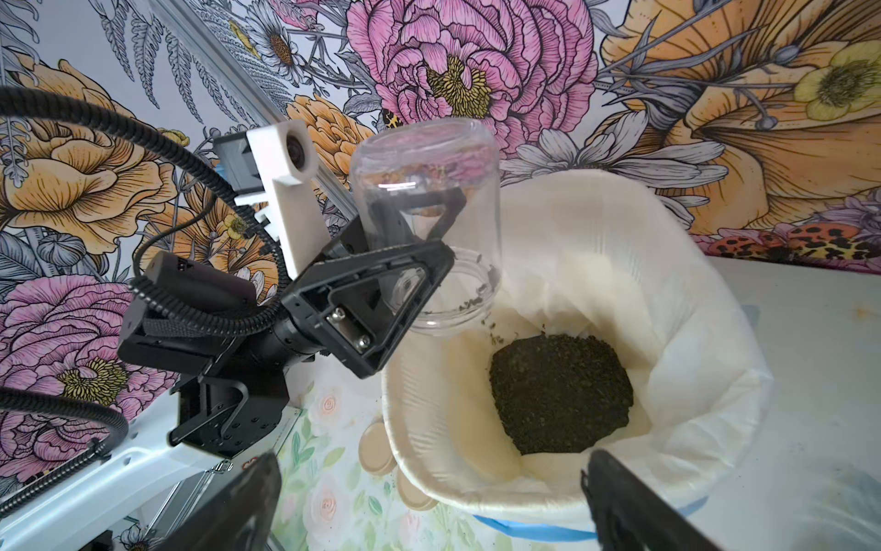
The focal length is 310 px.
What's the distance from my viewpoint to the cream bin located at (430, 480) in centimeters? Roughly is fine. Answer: 22
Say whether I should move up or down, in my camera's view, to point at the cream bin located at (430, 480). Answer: down
